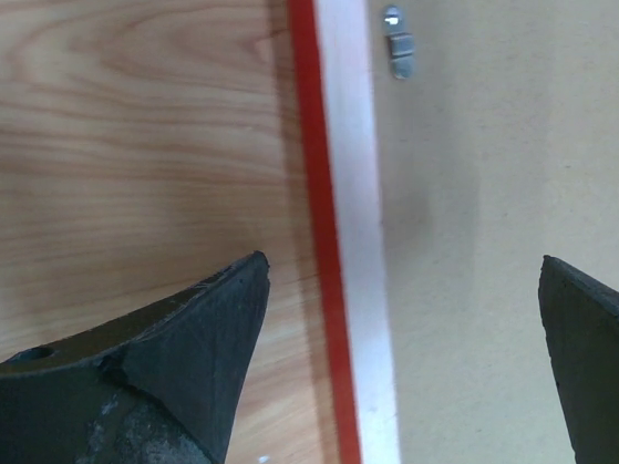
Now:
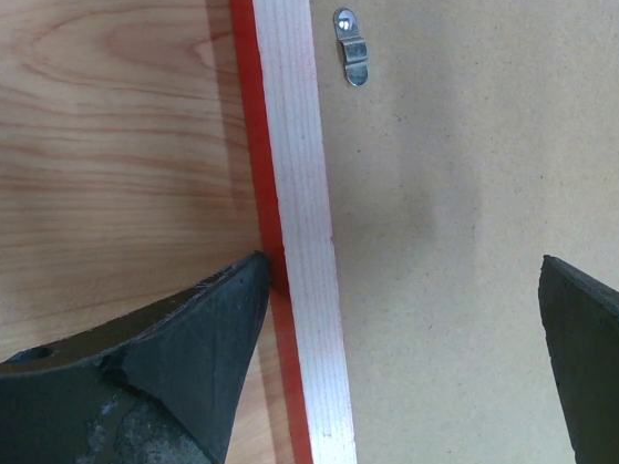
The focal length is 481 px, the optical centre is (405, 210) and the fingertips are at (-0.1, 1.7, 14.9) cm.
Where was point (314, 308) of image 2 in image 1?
[363, 289]
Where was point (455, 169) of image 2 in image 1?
[490, 159]
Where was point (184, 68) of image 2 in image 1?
[244, 63]
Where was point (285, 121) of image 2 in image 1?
[341, 112]
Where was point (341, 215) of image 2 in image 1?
[388, 200]
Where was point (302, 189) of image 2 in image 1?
[355, 176]
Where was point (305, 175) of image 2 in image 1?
[357, 162]
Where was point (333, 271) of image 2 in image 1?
[381, 254]
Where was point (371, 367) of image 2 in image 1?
[410, 346]
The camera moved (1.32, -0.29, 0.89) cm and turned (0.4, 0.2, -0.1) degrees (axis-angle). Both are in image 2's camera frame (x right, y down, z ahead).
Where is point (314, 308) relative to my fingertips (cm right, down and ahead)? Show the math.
Same point in image 1: (363, 289)
Lens distortion: small
Without the rotation = (363, 289) rotated by (-0.4, -0.2, 0.1) degrees = (361, 292)
Parallax in x = 361 - 314 = 47 px
Pixels from centre = 361 - 405 = -44 px
Depth = (focal length * move right - pixels from centre * move ahead) / parallax = (481 * 1.32 - (-44) * 0.89) / 47 = (634.92 - (-39.16)) / 47 = 674.08 / 47 = 14.3 cm
Right of the camera = (x - centre x) * depth / focal length = (314 - 405) * 14.3 / 481 = -2.7 cm
Down from the camera = (y - centre y) * depth / focal length = (308 - 210) * 14.3 / 481 = 2.9 cm
From the fingertips = (right, down, depth) - fingertips = (-2.7, 2.9, 14.3) - (-0.1, 1.7, 14.9) = (-2.6, 1.2, -0.6) cm
Between the fingers? maybe
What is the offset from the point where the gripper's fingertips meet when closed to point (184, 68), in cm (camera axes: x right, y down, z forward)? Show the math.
Same point in image 1: (244, 63)
Lens distortion: small
Without the rotation = (244, 63) rotated by (-0.4, -0.2, 0.1) degrees = (243, 66)
Parallax in x = 243 - 184 = 59 px
Pixels from centre = 243 - 405 = -162 px
Depth = (focal length * move right - pixels from centre * move ahead) / parallax = (481 * 1.32 - (-162) * 0.89) / 59 = (634.92 - (-144.18)) / 59 = 779.1 / 59 = 13.2 cm
Right of the camera = (x - centre x) * depth / focal length = (184 - 405) * 13.2 / 481 = -6.1 cm
Down from the camera = (y - centre y) * depth / focal length = (68 - 210) * 13.2 / 481 = -3.9 cm
From the fingertips = (right, down, depth) - fingertips = (-6.1, -3.9, 13.2) - (-0.1, 1.7, 14.9) = (-6.0, -5.6, -1.7) cm
Between the fingers? no
